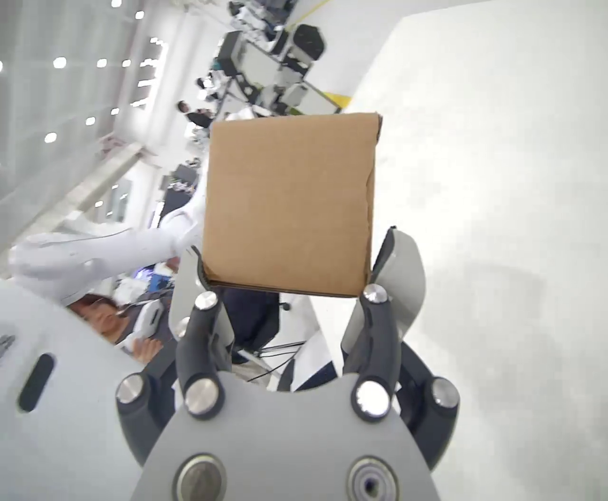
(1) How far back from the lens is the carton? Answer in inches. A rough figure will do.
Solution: 4
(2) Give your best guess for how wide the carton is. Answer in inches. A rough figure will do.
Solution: 3
